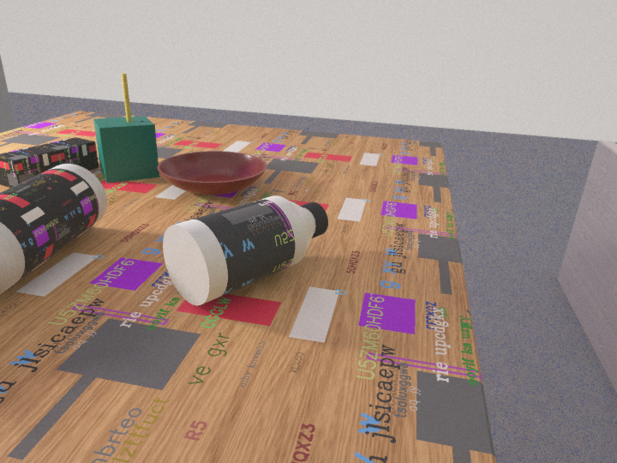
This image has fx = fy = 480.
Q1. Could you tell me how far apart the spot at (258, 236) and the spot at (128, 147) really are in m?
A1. 0.30 m.

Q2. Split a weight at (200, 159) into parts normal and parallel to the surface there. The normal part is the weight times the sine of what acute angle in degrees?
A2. 39°.

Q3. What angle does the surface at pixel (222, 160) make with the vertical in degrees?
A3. 42°.

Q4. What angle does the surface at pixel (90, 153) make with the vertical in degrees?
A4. 0°.

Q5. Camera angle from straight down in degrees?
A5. 65°.

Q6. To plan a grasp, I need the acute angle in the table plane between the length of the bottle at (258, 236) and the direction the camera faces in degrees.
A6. 44°.

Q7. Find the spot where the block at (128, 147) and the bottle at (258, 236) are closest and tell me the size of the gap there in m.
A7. 0.24 m.

